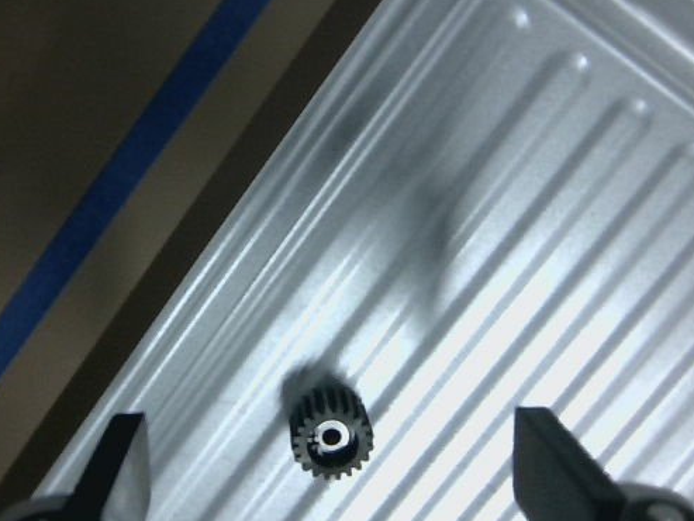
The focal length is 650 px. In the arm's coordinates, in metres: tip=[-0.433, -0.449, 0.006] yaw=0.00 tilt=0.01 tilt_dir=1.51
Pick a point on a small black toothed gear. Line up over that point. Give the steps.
Small black toothed gear: pixel (330, 425)
Spot straight below the gripper: (325, 422)
Error right in the picture ~ 0.002 m
Error up in the picture ~ -0.002 m
Picture right, in the arm's axes = (cos(yaw), sin(yaw)) = (cos(0.00), sin(0.00)) = (1.000, 0.000)
Picture up, in the arm's axes = (-sin(yaw), cos(yaw)) = (0.000, 1.000)
Move = error right * picture right + error up * picture up = 0.002 * (1.000, 0.000) + (-0.002) * (0.000, 1.000) = (0.002, -0.002) m
New position = tip + move = (-0.433, -0.449) + (0.002, -0.002) = (-0.431, -0.451) m
Distance to move = sqrt(0.002**2 + (-0.002)**2) = 0.003 m
Lined up already (within 0.02 m)? 0.003 < 0.02, so yes
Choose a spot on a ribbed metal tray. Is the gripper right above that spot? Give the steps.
Ribbed metal tray: pixel (480, 233)
Spot straight below the gripper: (325, 422)
Error right in the picture ~ 0.042 m
Error up in the picture ~ 0.046 m
Picture right, in the arm's axes = (cos(yaw), sin(yaw)) = (cos(0.00), sin(0.00)) = (1.000, 0.000)
Picture up, in the arm's axes = (-sin(yaw), cos(yaw)) = (0.000, 1.000)
Move = error right * picture right + error up * picture up = 0.042 * (1.000, 0.000) + 0.046 * (0.000, 1.000) = (0.042, 0.046) m
New position = tip + move = (-0.433, -0.449) + (0.042, 0.046) = (-0.391, -0.403) m
Distance to move = sqrt(0.042**2 + 0.046**2) = 0.062 m
Lined up (within 0.02 m)? 0.062 >= 0.02, so no
